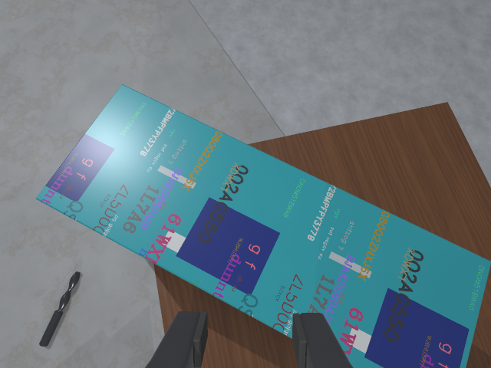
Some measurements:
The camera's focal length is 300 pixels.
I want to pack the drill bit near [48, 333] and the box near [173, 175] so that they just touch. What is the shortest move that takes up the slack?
roughly 6.0 centimetres
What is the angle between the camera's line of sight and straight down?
roughly 18 degrees
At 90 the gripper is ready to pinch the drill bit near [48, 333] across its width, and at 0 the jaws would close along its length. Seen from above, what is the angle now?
roughly 73 degrees
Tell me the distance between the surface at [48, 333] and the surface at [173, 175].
roughly 24.4 centimetres
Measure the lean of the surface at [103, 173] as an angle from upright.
roughly 90 degrees
